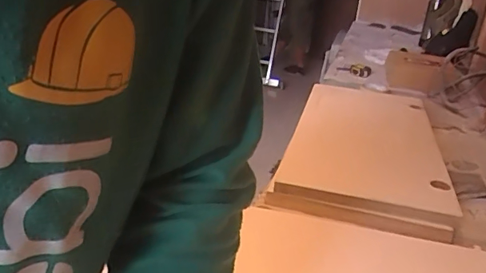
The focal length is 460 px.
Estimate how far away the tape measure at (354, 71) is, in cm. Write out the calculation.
Edge pixels: (336, 67), (369, 76)
Physical size: about 12.4 cm
Size in the image = sqrt((369 - 336)^2 + (76 - 67)^2) = 34 px
Depth = focal length * physical size / size in the image = 460 * 12.4 / 34 = 167.8 cm
